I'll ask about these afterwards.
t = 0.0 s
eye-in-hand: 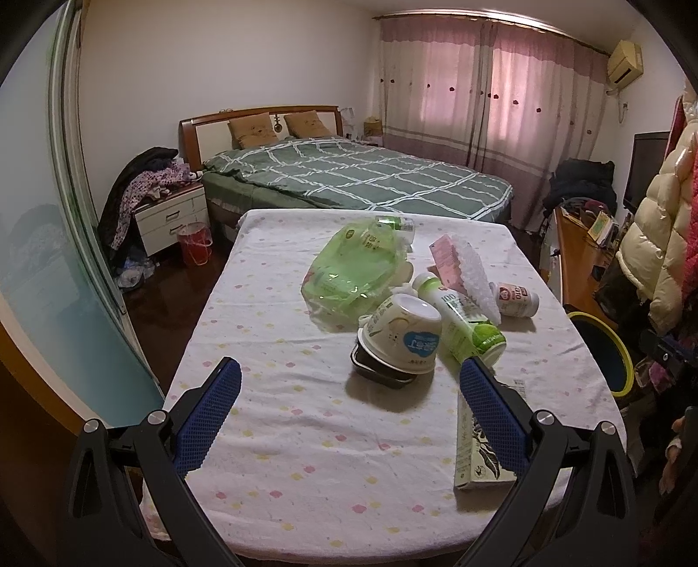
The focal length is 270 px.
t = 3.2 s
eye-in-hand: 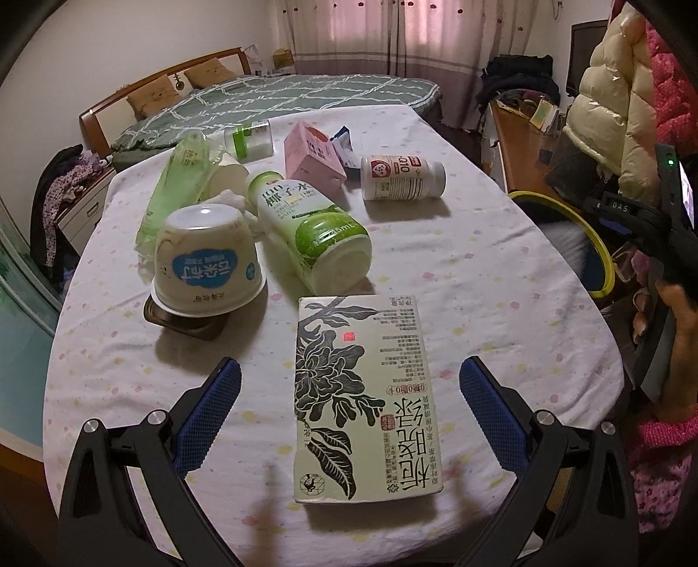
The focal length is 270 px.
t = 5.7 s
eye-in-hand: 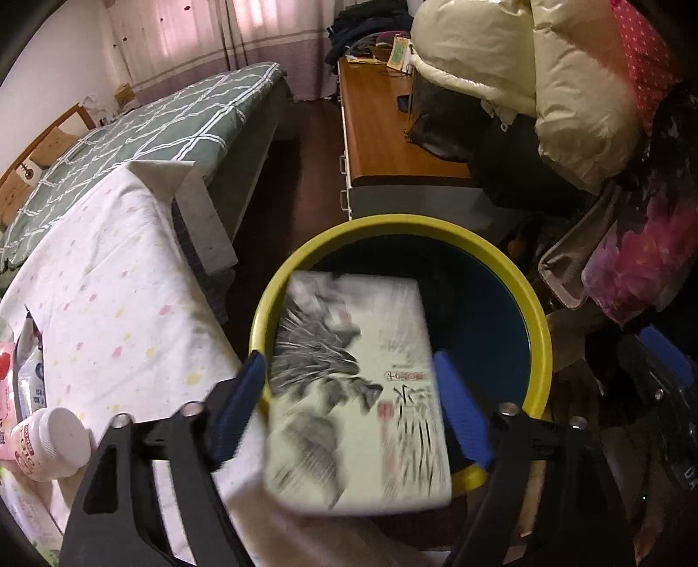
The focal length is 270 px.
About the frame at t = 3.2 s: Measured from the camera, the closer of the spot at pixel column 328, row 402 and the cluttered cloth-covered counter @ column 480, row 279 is the spot at pixel column 328, row 402.
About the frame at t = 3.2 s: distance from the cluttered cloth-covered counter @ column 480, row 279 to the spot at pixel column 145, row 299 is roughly 30.1cm
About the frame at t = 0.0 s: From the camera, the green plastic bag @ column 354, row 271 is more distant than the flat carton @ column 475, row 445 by 16.7cm.
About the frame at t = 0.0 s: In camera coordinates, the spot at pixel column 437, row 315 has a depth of 26.2cm.
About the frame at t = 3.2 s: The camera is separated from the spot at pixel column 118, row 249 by 24.8cm.
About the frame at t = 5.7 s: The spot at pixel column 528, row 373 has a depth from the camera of 16.9cm.
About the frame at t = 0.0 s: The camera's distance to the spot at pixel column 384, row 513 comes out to 16.2cm.
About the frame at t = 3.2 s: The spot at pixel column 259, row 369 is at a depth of 16.5cm.
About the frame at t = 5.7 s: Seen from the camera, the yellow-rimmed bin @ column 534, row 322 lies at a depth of 17.9cm.
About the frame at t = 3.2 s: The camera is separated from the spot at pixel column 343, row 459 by 10.4cm.
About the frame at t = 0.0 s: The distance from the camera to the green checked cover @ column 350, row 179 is 152.6cm.
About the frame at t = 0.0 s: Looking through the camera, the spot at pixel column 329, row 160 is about 193.0cm away.
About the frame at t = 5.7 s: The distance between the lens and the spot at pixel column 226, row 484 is 9.2cm.
